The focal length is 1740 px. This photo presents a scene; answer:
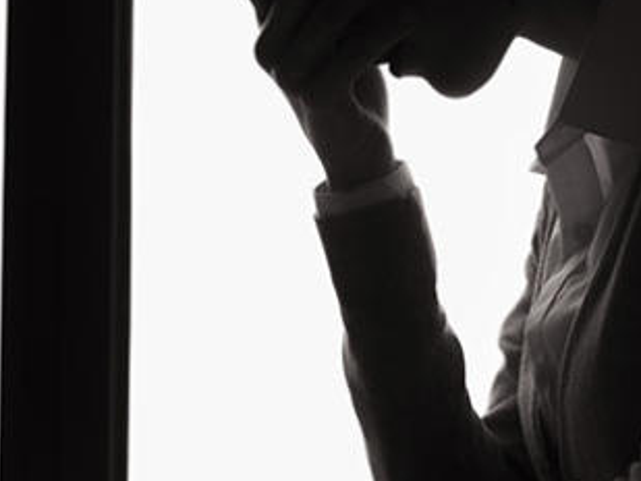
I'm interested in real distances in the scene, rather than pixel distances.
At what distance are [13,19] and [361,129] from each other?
0.67 m

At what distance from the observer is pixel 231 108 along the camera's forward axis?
1.85 meters

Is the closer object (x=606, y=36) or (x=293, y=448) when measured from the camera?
(x=606, y=36)

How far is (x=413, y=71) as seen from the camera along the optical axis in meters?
1.14

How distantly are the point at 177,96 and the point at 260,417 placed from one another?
13.9 inches

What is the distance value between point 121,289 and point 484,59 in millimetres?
776

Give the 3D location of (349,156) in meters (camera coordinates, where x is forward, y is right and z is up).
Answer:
(1.29, 0.02, 0.06)

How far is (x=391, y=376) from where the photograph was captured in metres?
1.28

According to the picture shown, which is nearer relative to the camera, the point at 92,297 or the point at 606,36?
the point at 606,36

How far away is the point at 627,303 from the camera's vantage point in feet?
3.17

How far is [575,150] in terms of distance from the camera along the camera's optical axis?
1.17 m

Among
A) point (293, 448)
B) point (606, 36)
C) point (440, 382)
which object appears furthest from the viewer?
point (293, 448)

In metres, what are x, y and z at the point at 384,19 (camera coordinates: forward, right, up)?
(1.09, 0.04, 0.14)

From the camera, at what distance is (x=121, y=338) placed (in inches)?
71.1

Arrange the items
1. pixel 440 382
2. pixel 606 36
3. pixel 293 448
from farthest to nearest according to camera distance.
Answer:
pixel 293 448 > pixel 440 382 > pixel 606 36

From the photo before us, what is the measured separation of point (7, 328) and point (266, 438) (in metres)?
0.29

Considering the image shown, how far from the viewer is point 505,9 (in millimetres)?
1112

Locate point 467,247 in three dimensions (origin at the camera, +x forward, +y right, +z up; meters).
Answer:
(1.76, 0.15, -0.01)

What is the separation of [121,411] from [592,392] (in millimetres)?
878

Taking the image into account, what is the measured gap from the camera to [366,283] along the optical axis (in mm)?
1267

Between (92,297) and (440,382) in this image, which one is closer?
(440,382)

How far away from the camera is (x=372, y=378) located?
1.29 m

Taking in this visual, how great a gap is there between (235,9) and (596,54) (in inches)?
34.6
